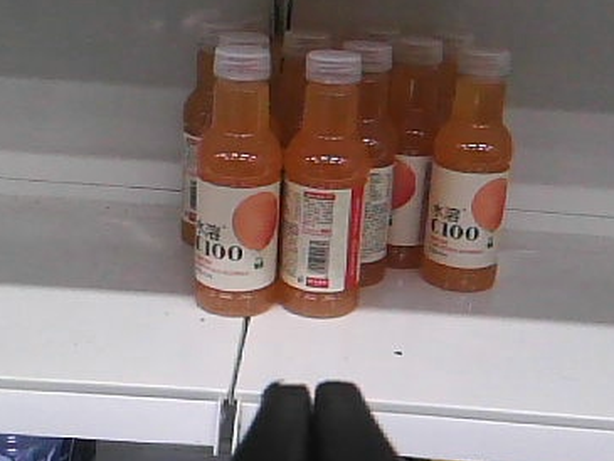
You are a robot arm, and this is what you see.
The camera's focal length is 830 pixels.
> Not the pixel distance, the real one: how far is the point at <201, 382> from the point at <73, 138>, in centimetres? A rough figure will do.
38
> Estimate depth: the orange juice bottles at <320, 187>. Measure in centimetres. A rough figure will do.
60
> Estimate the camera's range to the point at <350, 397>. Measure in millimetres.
110
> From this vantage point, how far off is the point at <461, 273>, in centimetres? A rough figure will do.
69
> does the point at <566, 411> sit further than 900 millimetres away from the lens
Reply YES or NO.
NO.
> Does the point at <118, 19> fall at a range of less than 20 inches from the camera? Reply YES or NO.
NO.
